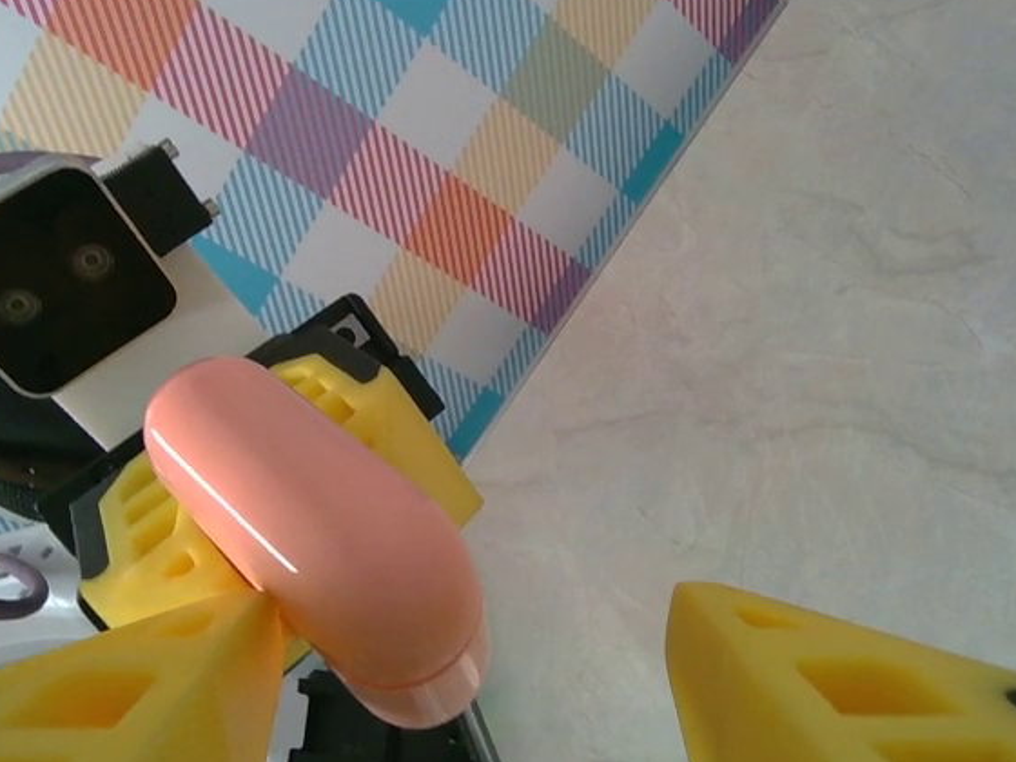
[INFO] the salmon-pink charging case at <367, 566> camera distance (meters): 0.082
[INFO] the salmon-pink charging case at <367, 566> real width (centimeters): 2.2
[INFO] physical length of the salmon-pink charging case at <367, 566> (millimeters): 60
